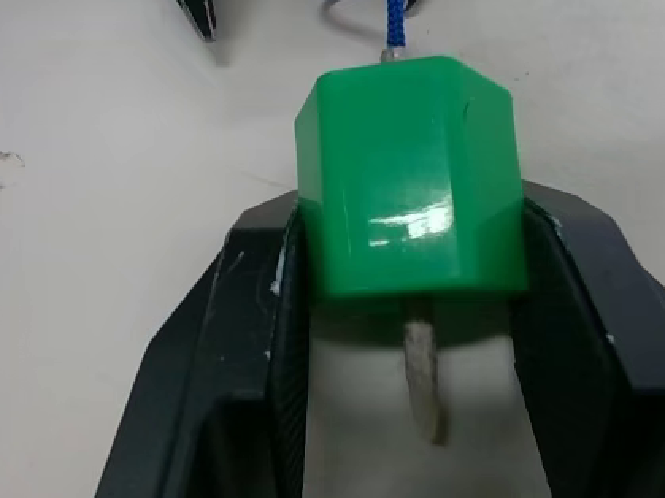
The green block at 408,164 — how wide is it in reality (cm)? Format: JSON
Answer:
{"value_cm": 3.1}
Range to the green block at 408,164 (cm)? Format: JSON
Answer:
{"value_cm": 8.0}
